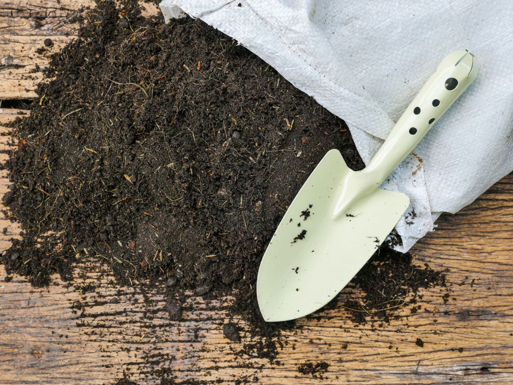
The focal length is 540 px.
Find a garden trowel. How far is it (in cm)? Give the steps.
Location: (349, 208)
Opposite edges: (265, 319), (470, 54)
Span in the image = √((470 − 265)² + (319 − 54)²) = 335 px
Actual span ≈ 26.5 cm
Depth = focal length × actual span ÷ span in the image = 540 × 26.5 ÷ 335 = 42.7 cm
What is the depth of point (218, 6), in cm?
40.8
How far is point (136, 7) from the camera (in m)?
0.455
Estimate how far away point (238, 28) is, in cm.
40.9
